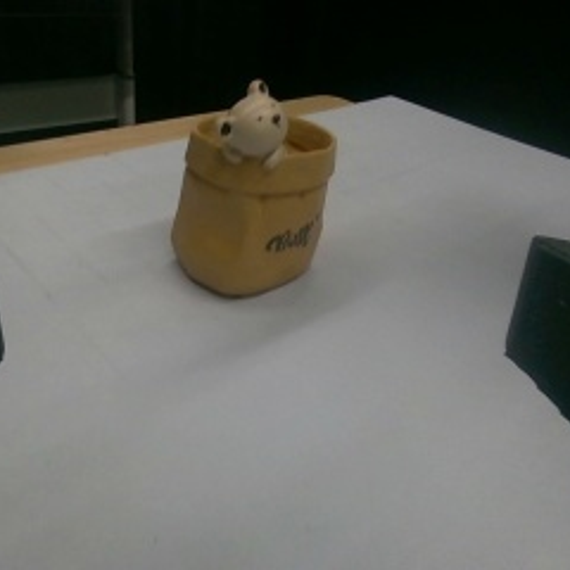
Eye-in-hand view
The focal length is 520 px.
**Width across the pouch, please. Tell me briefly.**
Approximately 7.5cm.

